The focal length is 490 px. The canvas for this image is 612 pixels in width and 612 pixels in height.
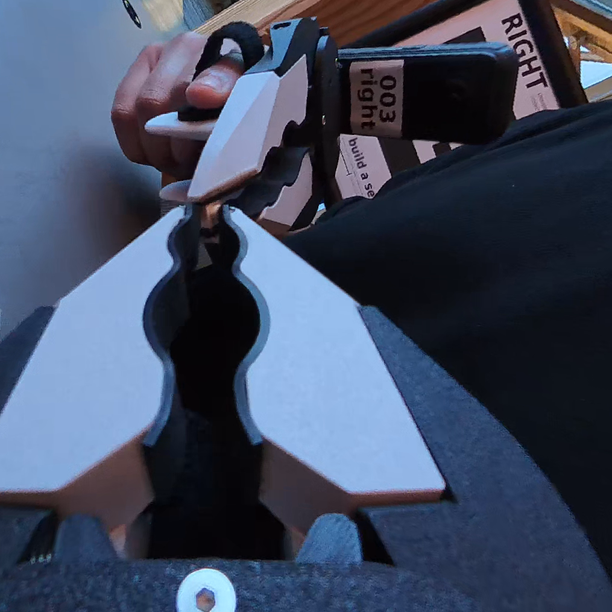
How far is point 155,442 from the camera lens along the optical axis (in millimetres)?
69

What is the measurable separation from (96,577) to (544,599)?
0.161 feet

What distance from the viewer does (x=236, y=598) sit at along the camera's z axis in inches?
2.09

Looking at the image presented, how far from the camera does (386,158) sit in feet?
2.092

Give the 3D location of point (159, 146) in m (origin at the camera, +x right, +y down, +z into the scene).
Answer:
(-0.078, -0.084, 0.237)

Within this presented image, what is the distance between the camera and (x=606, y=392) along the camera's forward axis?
0.250m

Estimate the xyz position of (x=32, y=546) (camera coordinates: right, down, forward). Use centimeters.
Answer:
(-3.3, 2.9, 5.6)

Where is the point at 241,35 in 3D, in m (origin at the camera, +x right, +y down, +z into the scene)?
(-0.027, -0.108, 0.182)

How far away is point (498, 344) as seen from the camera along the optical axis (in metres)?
0.276

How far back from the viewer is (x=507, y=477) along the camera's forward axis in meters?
0.075

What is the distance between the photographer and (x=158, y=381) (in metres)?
0.078

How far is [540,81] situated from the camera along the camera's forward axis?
62.1cm

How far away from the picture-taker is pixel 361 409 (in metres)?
0.080
